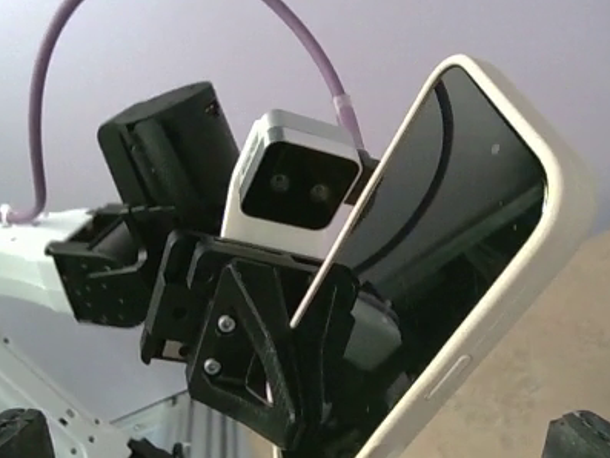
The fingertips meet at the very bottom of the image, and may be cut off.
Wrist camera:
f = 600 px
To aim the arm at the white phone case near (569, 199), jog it 53 millimeters right and 26 millimeters up.
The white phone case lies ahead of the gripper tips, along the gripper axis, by 39 millimeters.
